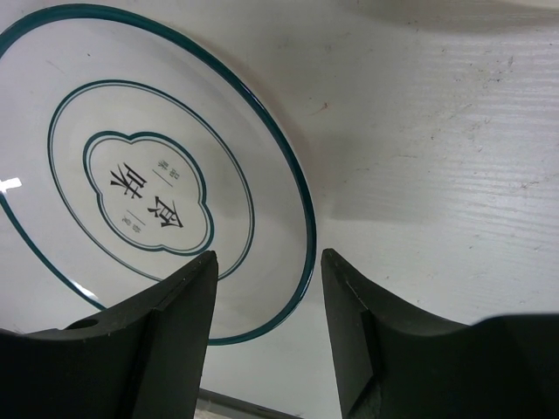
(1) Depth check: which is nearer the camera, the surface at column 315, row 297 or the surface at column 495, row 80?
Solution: the surface at column 495, row 80
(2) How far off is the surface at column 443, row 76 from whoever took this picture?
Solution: approx. 11.9 cm
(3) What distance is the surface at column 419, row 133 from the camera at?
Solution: approx. 13.1 cm
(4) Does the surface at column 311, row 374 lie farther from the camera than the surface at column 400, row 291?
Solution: yep
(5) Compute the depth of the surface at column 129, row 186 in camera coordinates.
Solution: approx. 17.9 cm
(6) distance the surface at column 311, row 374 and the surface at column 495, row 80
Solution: approx. 19.8 cm
